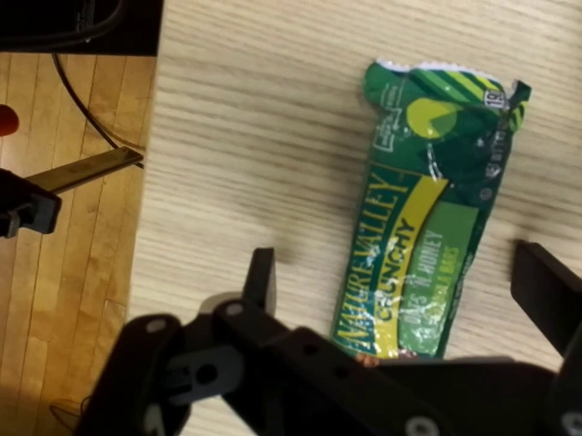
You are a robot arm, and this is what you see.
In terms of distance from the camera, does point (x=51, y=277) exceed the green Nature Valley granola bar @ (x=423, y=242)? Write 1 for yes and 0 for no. 1
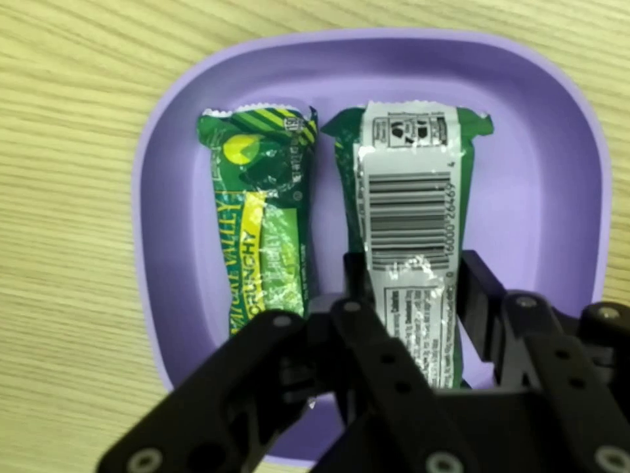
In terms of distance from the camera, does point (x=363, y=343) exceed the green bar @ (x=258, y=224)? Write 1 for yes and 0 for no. 0
